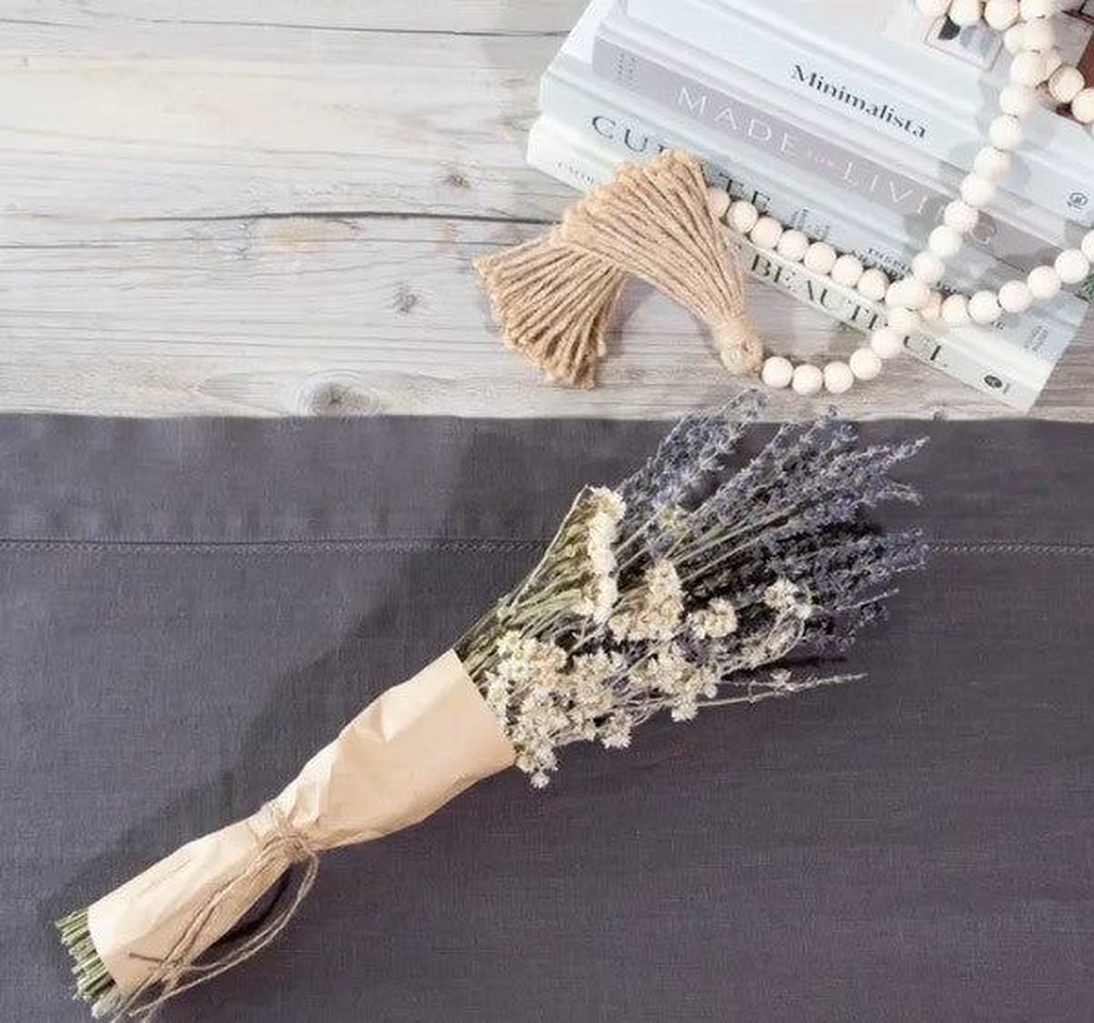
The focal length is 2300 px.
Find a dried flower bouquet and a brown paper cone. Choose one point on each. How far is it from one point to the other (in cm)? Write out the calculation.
Dried flower bouquet: pixel (554, 672), depth ≈ 94.4 cm
Brown paper cone: pixel (303, 823), depth ≈ 95.8 cm
Gap across the image ≈ 12.3 cm
Depth gap = 95.8 − 94.4 = 1.4 cm
Straight-line distance = √(gap across the image² + depth gap²) = √(12.3² + 1.4²) = 12.4 cm
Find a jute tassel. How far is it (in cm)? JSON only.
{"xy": [614, 250], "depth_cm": 107.5}
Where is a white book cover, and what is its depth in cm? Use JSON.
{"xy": [787, 195], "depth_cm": 107.8}
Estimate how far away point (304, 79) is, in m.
1.161
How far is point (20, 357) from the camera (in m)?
1.101
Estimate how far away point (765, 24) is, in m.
0.998
